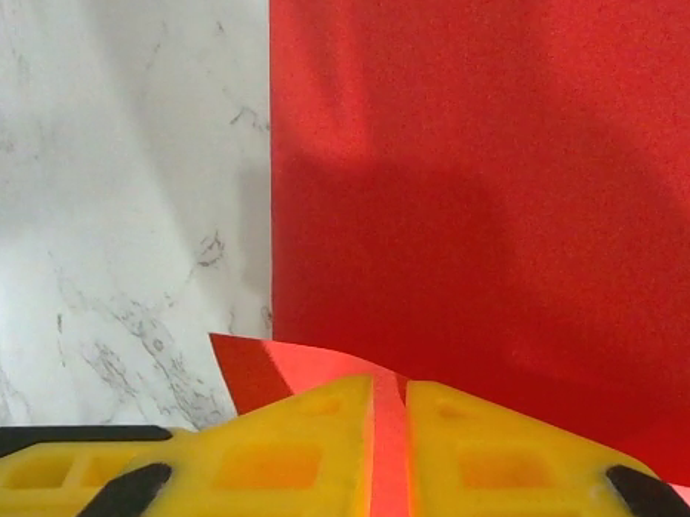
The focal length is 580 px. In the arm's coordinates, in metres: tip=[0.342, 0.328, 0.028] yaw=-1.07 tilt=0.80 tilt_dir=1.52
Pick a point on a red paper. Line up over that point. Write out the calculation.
Red paper: pixel (554, 37)
Spot straight below the gripper: (440, 384)
Gap right in the picture ~ 0.021 m
Gap up in the picture ~ 0.057 m
Picture right, in the arm's axes = (cos(yaw), sin(yaw)) = (cos(-1.07), sin(-1.07)) = (0.480, -0.877)
Picture up, in the arm's axes = (-sin(yaw), cos(yaw)) = (0.877, 0.480)
Move = gap right * picture right + gap up * picture up = 0.021 * (0.480, -0.877) + 0.057 * (0.877, 0.480) = (0.060, 0.009) m
Goal = tip + move = (0.342, 0.328) + (0.060, 0.009) = (0.402, 0.337) m
Distance to move = sqrt(0.060**2 + 0.009**2) = 0.061 m
Lined up to begin with (within 0.02 m)? 0.061 >= 0.02, so no
